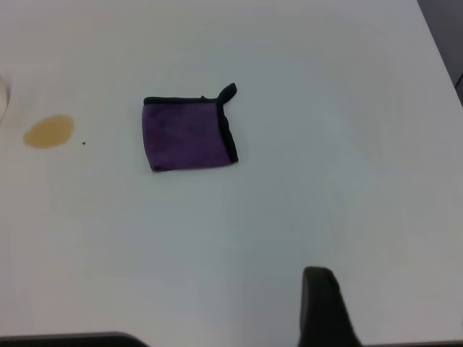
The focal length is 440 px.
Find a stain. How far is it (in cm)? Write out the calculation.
Position in the image: (49, 131)
Endpoints: (23, 139), (73, 126)
Size in pixels = sqrt((73 - 23)^2 + (139 - 126)^2) = 52 px
Physical size: about 6.6 cm
Distance = focal length * physical size / size in pixels = 440 * 6.6 / 52 = 55.8 cm
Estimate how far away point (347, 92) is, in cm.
62.9
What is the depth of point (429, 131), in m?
0.592
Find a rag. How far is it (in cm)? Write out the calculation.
Position in the image: (188, 136)
Endpoints: (143, 131), (229, 125)
Size in pixels = sqrt((229 - 143)^2 + (131 - 125)^2) = 86 px
Physical size: about 11.4 cm
Distance = focal length * physical size / size in pixels = 440 * 11.4 / 86 = 58.3 cm
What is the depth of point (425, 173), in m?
0.556
